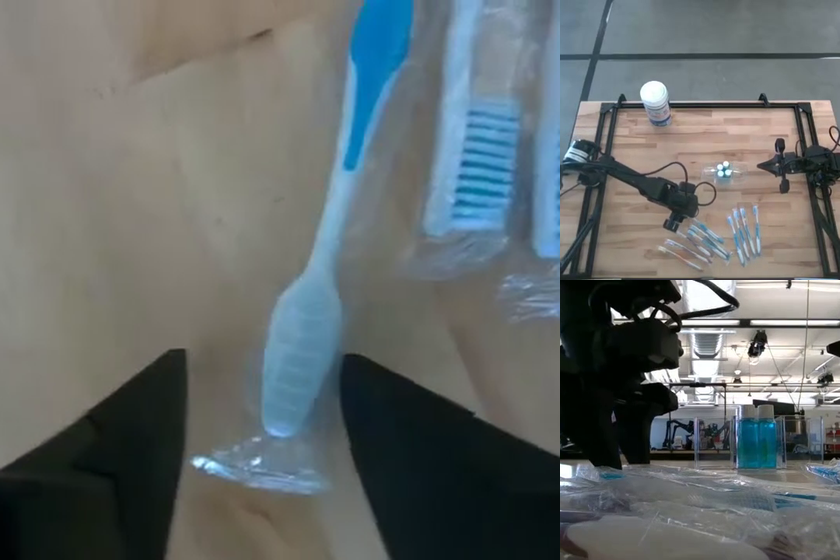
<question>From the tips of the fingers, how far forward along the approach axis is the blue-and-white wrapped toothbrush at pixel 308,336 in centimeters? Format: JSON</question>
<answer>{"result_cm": 1.0}</answer>
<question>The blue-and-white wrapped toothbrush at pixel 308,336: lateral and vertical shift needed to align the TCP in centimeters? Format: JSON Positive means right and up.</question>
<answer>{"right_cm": 1.1, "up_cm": 0.4}</answer>
